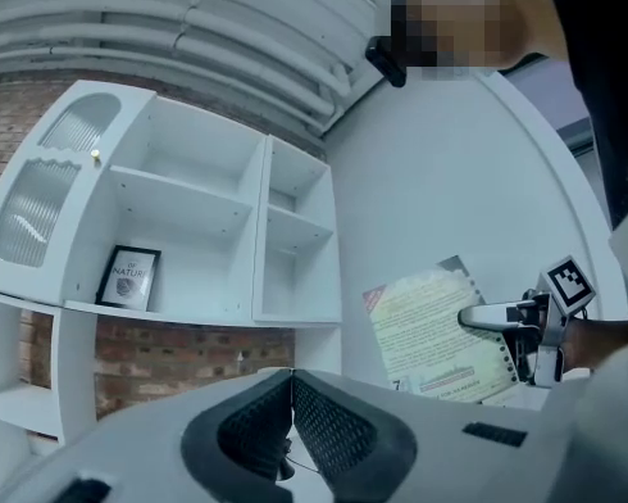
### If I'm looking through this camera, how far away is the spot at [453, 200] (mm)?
706 millimetres

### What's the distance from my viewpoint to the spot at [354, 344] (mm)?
888 millimetres

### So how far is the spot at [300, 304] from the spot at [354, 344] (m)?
0.393 metres

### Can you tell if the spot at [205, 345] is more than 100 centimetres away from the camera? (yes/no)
no

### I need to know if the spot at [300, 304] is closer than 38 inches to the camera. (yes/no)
yes

